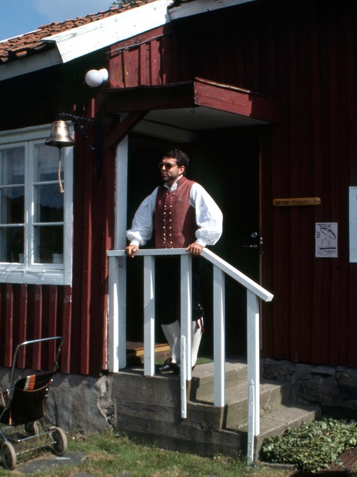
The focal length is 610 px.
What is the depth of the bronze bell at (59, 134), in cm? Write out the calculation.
Opposite edges: (44, 142), (74, 142)
Physical size ≈ 26.3 cm
Size in the image = 74 - 44 = 30 px
Depth = focal length × physical size / size in the image = 610 × 26.3 / 30 = 534.8 cm
